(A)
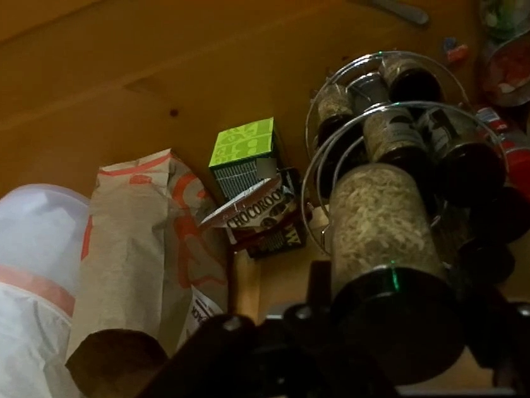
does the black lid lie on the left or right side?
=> right
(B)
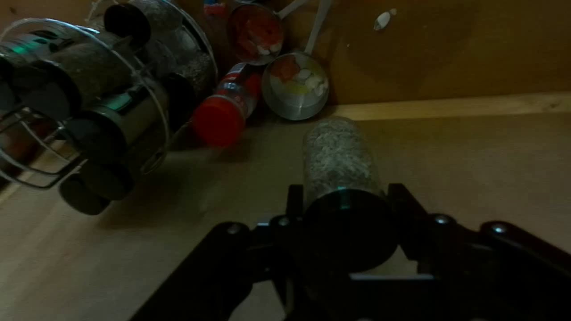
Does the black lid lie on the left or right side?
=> left
